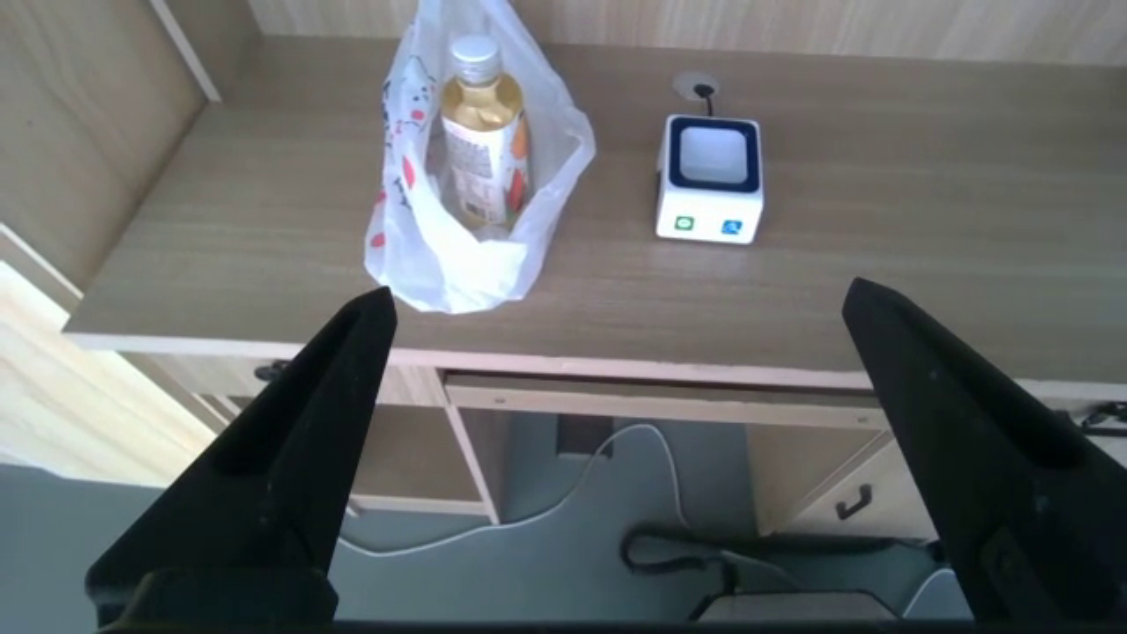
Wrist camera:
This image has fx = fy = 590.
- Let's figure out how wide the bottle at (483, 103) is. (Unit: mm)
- Looks like 67 millimeters.
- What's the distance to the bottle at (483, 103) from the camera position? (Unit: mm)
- It's roughly 476 millimeters from the lens.
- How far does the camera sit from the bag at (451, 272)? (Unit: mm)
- 478 millimeters from the camera.
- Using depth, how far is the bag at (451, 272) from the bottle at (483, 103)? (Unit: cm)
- Straight line: 13.9 centimeters.
